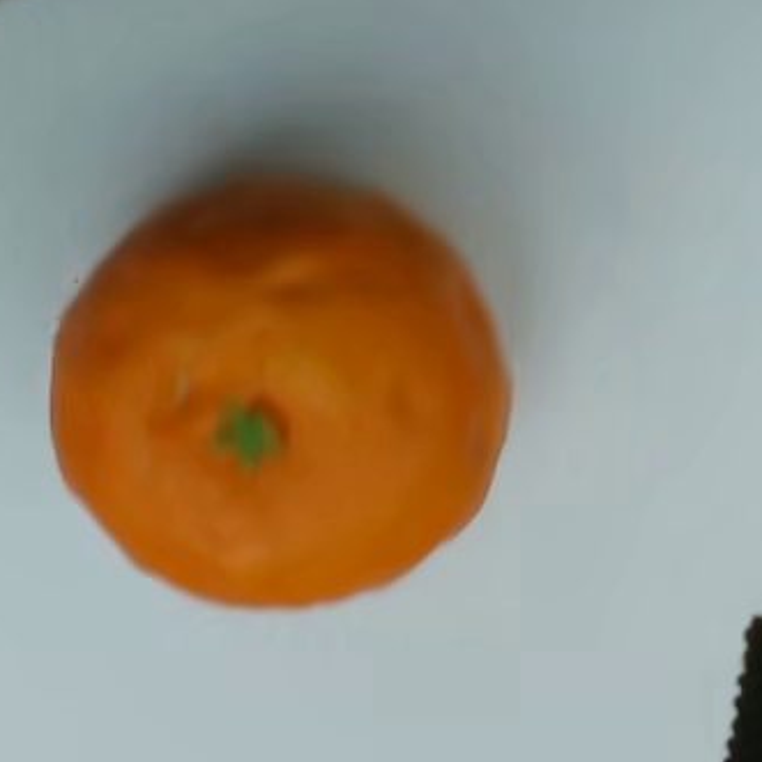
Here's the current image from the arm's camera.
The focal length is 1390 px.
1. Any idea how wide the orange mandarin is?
approx. 2.8 inches
